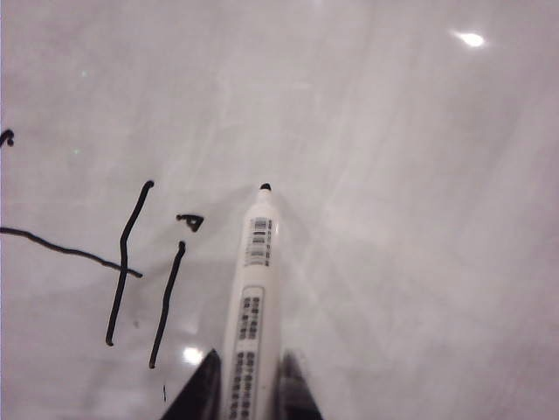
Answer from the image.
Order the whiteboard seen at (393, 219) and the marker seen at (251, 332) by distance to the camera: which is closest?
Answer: That would be the marker.
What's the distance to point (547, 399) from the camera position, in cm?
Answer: Depth: 20 cm.
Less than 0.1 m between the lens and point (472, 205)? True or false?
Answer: False.
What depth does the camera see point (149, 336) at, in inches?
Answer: Around 8 in.
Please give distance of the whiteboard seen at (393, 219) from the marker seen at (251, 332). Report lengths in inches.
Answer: 4 in or so.
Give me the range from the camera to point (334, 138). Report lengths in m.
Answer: It's about 0.17 m away.
